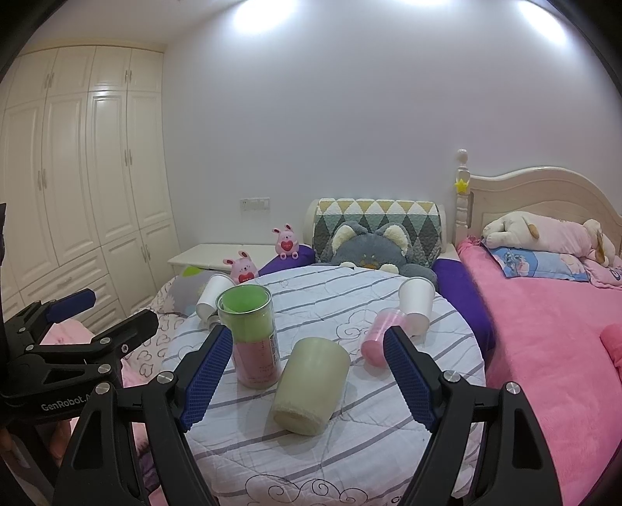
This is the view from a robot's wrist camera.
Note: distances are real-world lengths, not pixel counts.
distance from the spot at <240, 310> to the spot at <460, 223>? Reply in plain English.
As the crow flies, the spot at <240, 310> to the spot at <460, 223> is 1.26 m.
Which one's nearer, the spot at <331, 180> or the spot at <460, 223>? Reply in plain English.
Between the spot at <331, 180> and the spot at <460, 223>, the one that comes first in depth is the spot at <460, 223>.
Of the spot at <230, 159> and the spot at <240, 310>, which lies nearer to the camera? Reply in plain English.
When the spot at <230, 159> and the spot at <240, 310> are compared by distance to the camera, the closer is the spot at <240, 310>.
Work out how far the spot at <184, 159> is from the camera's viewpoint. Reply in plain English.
From where the picture was taken, the spot at <184, 159> is about 1.65 m away.
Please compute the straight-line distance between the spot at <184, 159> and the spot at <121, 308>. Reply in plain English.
The vector from the spot at <184, 159> to the spot at <121, 308> has a length of 1.31 m.
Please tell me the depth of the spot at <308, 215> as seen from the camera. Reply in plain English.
In camera coordinates, the spot at <308, 215> has a depth of 1.30 m.
